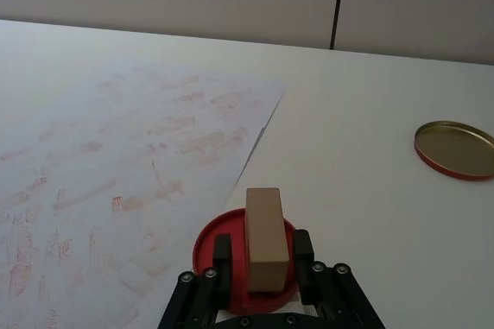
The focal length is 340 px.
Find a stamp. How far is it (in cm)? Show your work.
Position in the image: (264, 237)
Endpoints: (263, 188), (270, 292)
Size in pixels = √((270 - 263)² + (292 - 188)²) = 104 px
Physical size ≈ 5.1 cm
Depth = focal length · physical size / size in pixels = 340 · 5.1 / 104 = 16.7 cm
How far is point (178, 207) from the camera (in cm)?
23.0
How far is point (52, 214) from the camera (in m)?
0.226
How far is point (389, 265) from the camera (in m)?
0.199
